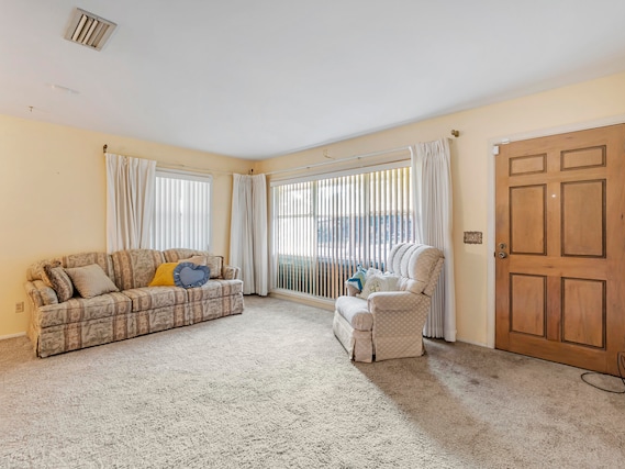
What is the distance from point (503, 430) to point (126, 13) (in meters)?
3.60

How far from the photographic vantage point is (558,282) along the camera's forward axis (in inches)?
124

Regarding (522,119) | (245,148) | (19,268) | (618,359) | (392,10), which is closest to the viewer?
(392,10)

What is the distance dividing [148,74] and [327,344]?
10.2 ft

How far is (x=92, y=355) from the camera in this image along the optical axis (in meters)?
3.38

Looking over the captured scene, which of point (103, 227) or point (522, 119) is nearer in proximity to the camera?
point (522, 119)

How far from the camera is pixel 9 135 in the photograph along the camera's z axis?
154 inches

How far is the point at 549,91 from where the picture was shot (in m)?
3.20

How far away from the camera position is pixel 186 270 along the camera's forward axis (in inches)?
177

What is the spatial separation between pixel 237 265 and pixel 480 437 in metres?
4.66

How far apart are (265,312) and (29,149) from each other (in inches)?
140

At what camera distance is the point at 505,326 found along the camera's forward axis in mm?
3458

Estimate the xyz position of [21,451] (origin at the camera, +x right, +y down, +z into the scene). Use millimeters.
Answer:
(-1699, 1269, 1988)

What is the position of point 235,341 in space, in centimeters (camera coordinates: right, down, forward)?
(-85, 118, 377)

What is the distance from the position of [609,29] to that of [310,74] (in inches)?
84.3

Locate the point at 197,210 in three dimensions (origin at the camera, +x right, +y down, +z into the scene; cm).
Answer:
(-191, -40, 564)

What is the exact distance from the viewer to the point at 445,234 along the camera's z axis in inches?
148

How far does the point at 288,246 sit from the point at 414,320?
3.05 m

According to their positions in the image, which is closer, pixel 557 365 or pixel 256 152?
pixel 557 365

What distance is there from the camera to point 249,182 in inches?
245

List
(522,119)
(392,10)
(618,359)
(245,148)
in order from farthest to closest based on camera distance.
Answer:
(245,148) > (522,119) > (618,359) > (392,10)

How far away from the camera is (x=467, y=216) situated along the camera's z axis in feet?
12.2
